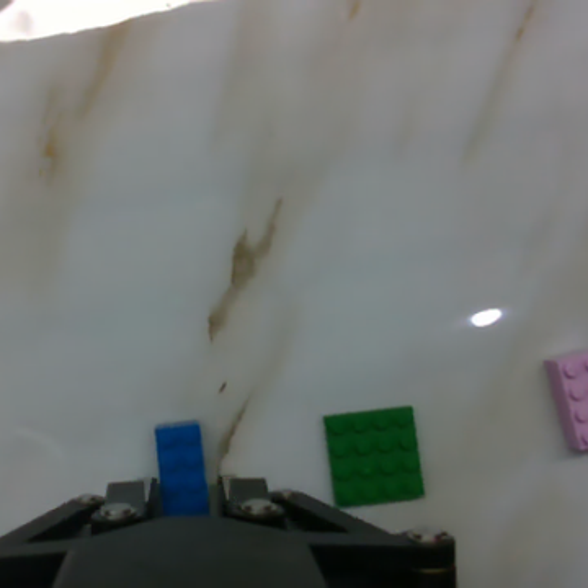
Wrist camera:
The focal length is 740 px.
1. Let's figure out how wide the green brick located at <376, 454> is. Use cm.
about 3.1 cm
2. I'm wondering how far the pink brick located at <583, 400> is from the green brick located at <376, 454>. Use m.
about 0.075 m
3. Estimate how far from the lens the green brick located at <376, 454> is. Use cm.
about 26.3 cm
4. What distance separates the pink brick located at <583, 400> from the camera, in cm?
about 26.0 cm
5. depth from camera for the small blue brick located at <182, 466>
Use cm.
about 25.3 cm
